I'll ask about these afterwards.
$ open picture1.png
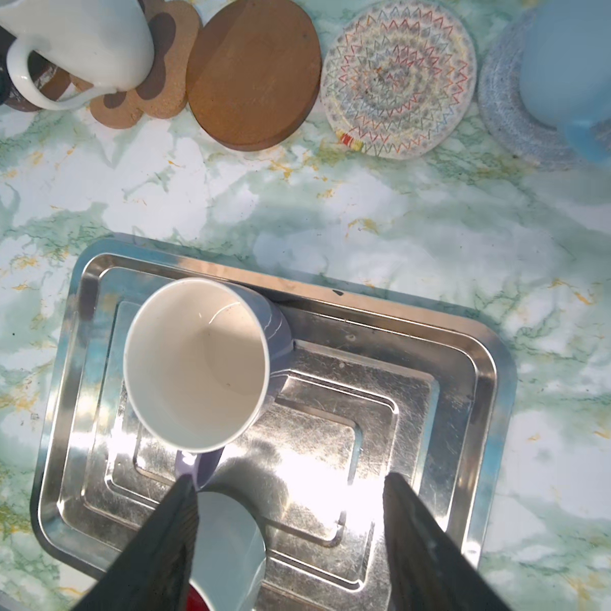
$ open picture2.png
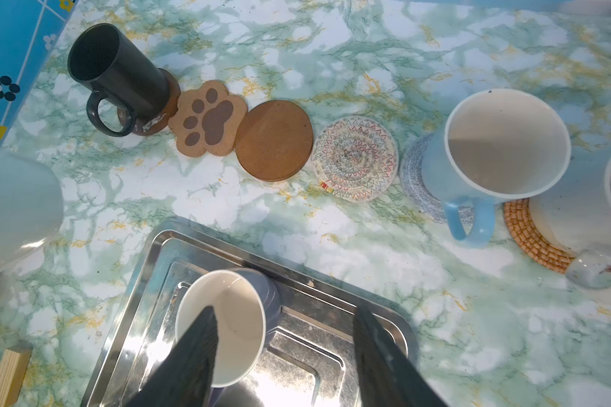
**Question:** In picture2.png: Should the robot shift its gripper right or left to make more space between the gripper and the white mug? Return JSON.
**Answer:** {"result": "left"}

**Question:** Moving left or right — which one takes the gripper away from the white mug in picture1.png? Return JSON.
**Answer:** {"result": "right"}

